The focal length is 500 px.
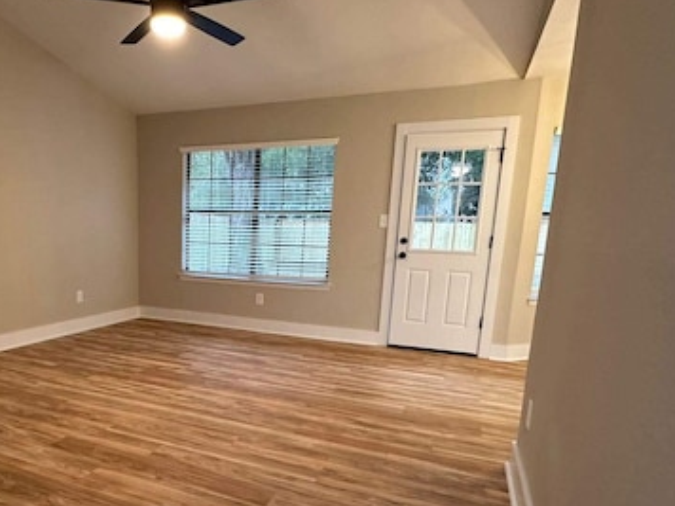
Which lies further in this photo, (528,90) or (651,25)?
(528,90)

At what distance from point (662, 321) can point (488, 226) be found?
12.4ft

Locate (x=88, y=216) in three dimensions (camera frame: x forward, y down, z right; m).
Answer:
(4.75, -0.38, -2.55)

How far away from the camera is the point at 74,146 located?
181 inches

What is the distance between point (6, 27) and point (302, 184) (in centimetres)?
290

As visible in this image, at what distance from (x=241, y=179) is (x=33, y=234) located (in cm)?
217

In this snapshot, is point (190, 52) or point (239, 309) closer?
point (190, 52)

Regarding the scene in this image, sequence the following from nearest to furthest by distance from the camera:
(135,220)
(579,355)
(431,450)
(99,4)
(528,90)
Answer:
(579,355) → (431,450) → (99,4) → (528,90) → (135,220)

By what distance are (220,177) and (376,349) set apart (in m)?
2.45

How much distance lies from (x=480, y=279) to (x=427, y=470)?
256 centimetres

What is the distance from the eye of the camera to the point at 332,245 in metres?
5.03

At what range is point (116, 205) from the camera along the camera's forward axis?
5.18 meters

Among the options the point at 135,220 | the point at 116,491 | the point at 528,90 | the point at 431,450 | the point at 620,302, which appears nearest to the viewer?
the point at 620,302

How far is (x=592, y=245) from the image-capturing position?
1.52 m

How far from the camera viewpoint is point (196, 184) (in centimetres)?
544

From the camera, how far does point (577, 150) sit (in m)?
1.94

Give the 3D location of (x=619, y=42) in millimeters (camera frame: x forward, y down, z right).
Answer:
(1526, -508, 673)

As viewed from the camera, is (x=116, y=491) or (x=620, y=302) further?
(x=116, y=491)

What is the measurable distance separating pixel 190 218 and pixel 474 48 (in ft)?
10.1

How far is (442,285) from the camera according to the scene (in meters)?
4.75

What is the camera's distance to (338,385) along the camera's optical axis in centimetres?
354

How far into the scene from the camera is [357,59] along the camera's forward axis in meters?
4.35

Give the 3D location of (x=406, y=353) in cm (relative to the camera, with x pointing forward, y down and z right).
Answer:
(467, 94, 58)
